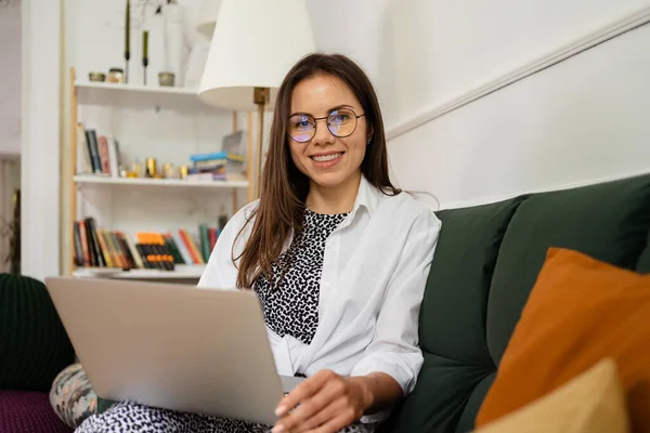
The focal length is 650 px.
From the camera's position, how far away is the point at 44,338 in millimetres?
2059

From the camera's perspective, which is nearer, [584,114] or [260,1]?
[584,114]

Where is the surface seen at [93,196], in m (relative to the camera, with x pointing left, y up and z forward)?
(1.23, 0.11, 3.47)

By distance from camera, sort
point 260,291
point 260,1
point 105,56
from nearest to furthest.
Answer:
1. point 260,291
2. point 260,1
3. point 105,56

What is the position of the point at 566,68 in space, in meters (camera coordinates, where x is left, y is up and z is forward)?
(-0.49, 0.30, 1.33)

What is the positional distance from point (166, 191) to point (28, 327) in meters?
1.64

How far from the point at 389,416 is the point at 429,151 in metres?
0.93

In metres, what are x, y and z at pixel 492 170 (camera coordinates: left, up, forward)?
(-0.41, 0.11, 1.59)

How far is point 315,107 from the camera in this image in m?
1.49

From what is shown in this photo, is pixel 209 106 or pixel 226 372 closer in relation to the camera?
pixel 226 372

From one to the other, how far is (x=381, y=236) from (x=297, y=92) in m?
0.41

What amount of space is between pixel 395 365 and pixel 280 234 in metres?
0.45

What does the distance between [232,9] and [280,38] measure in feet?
0.62

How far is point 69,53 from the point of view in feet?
11.5

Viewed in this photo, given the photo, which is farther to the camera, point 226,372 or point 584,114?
point 584,114

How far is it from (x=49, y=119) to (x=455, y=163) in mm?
2439

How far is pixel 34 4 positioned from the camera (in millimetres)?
3398

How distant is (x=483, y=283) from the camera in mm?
1115

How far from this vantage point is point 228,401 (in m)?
1.00

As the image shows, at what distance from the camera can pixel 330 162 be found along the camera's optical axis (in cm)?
149

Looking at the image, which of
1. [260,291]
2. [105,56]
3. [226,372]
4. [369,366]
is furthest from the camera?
[105,56]

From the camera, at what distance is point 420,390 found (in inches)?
46.7

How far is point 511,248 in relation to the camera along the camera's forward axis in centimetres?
103
